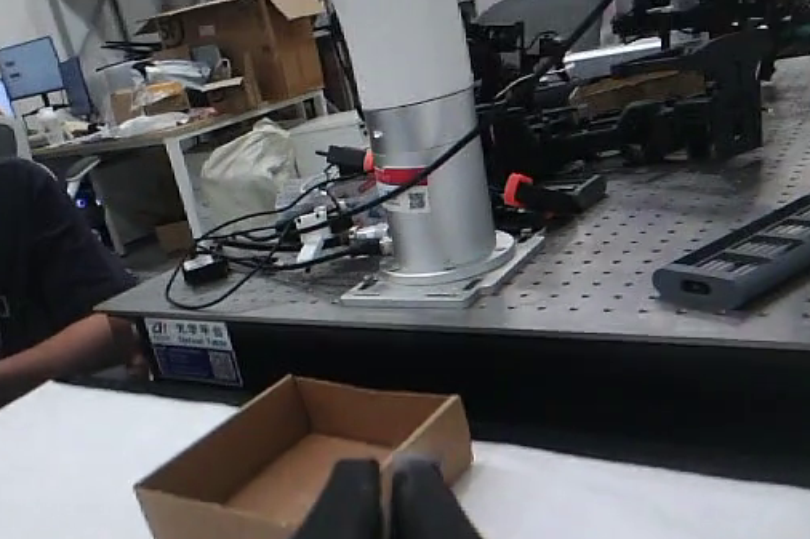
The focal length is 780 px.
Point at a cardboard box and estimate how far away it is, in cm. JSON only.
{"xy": [200, 523], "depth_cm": 44.7}
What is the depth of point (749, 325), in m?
0.476
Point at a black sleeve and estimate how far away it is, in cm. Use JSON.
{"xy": [72, 272], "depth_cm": 97.0}
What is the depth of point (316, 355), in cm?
65.1
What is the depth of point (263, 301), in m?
0.705
